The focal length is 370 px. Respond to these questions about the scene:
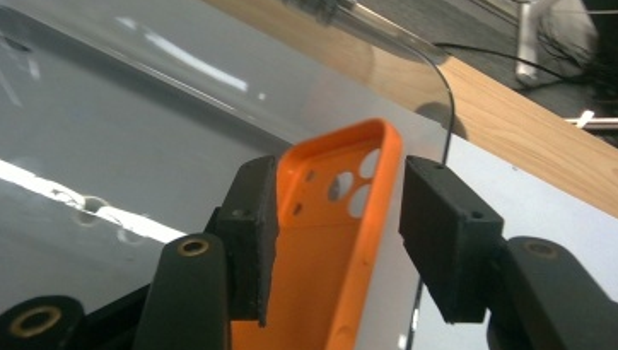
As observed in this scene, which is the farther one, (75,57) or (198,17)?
(198,17)

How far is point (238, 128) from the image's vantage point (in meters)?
0.211

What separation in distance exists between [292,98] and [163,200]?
9.9 cm

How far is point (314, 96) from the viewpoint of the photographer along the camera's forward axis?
23.6cm

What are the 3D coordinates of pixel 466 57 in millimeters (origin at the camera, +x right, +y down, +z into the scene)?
(579, -433, 1353)

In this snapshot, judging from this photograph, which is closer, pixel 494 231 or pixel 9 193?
pixel 494 231

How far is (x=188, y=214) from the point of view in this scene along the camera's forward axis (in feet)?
0.607

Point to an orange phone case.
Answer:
[333,246]

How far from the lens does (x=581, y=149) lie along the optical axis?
1.127 feet

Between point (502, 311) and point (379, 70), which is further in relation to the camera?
point (379, 70)

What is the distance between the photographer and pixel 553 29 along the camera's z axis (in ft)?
5.204

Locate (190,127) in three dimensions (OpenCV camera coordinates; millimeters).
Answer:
(-65, -26, 202)

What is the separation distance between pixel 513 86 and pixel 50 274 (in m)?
1.545

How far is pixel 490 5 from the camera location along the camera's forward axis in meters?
1.526

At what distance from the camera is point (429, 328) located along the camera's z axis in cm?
20.6

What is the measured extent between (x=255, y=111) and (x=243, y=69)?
1.20 inches

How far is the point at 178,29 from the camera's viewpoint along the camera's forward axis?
8.74 inches

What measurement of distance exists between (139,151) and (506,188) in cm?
24.1
